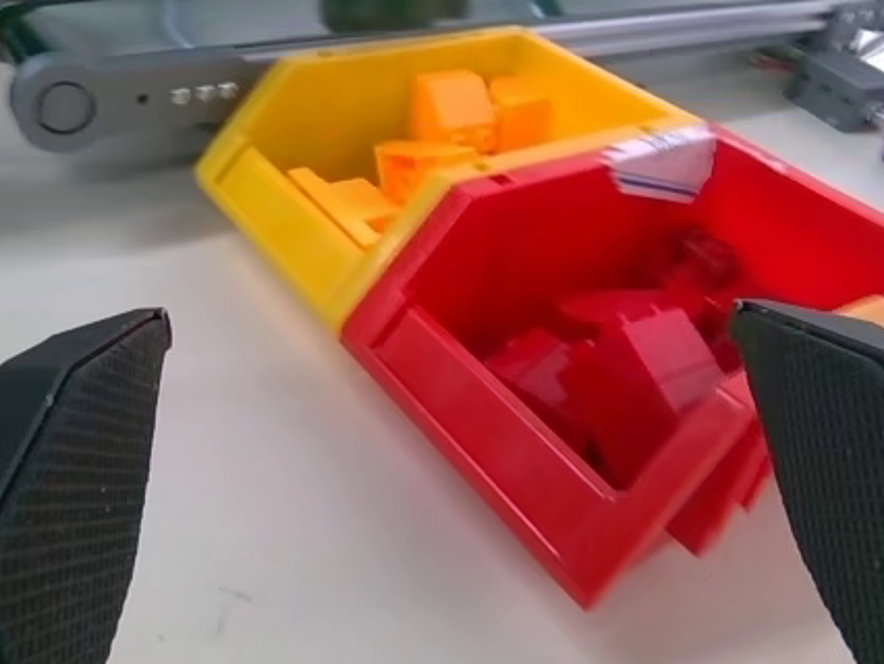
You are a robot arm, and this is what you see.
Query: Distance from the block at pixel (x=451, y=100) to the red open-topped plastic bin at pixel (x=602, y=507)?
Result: 21.7 cm.
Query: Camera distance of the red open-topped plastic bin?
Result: 20.9 cm.
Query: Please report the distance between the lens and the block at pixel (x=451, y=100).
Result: 37.3 cm.
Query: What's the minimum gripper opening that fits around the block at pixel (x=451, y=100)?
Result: 3.9 cm.
